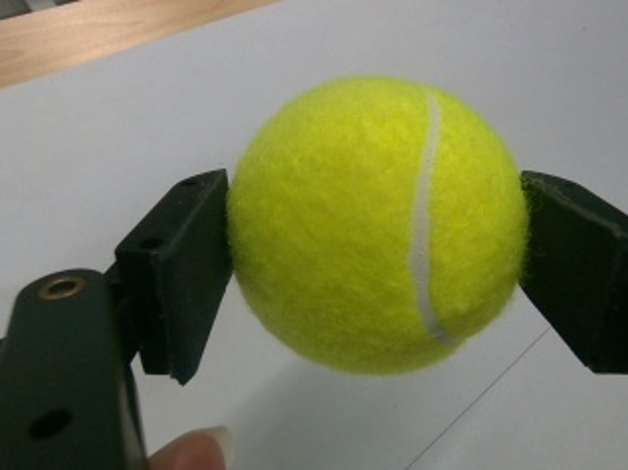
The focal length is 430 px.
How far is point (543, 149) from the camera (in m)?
0.289
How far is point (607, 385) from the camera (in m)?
0.209
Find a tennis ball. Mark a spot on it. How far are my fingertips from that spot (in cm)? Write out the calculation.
Where the fingertips would meet: at (363, 219), depth ≈ 10.8 cm
Tennis ball: at (377, 217), depth ≈ 8.3 cm
Forward = object depth - fingertip depth = 8.3 - 10.8 = -2.5 cm
Right of the fingertips ≈ 0.2 cm
Down from the fingertips ≈ 0.1 cm
Distance = √(forward² + right² + down²) = √((-2.5)² + 0.2² + 0.1²) = 2.5 cm
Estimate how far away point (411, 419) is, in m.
0.188
